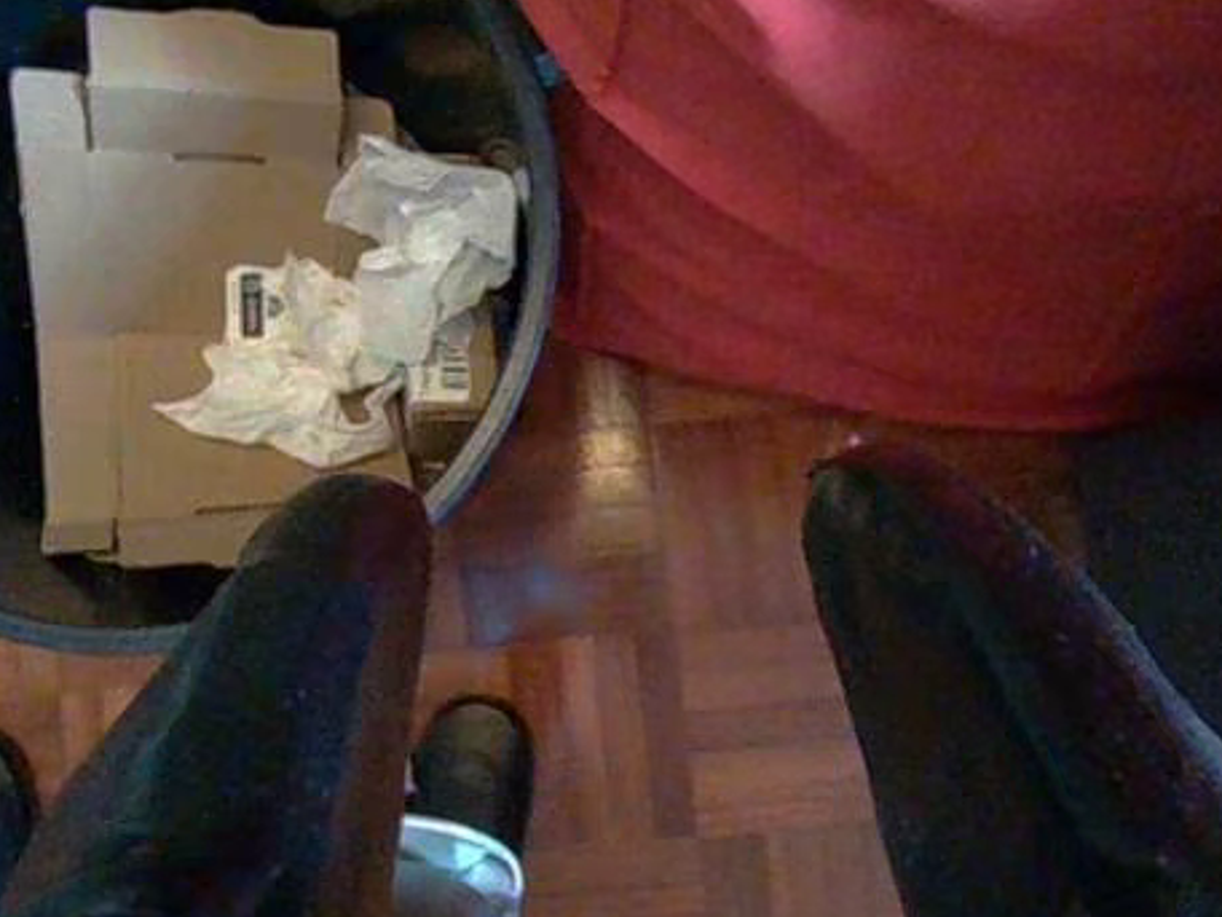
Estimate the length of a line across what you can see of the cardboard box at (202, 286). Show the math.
Actual size ≈ 23.6 cm
Endpoints: (202, 12), (202, 561)
Size in the image = 561 - 12 = 549 px
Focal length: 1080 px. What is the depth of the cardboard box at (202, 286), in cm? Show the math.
Depth = focal length · actual size / size in the image = 1080 · 23.6 / 549 = 46.4 cm
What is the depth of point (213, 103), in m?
0.464
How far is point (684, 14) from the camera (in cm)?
30.1
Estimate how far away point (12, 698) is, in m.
0.637
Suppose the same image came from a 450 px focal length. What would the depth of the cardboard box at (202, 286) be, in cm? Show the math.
Depth = focal length · actual size / size in the image = 450 · 23.6 / 549 = 19.3 cm
